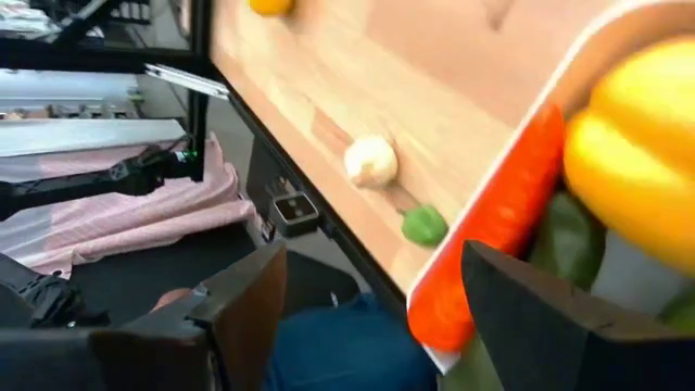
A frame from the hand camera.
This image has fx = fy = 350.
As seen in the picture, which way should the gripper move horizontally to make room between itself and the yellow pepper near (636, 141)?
left

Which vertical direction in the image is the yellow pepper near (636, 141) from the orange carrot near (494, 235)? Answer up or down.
up

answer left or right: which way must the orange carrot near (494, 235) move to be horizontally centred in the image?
left

